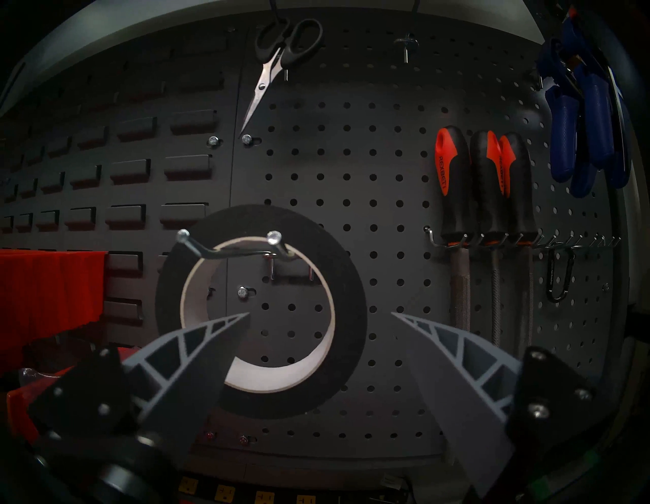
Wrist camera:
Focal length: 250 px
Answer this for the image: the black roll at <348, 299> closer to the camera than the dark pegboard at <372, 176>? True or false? true
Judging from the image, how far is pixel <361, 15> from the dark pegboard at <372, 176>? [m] About 0.204 m.
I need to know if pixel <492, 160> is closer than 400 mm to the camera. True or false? true
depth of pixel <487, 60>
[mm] 237 mm or so.
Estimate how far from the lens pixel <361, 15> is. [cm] Somewhere near 24.4 cm.
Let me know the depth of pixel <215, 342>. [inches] About 3.5 in.
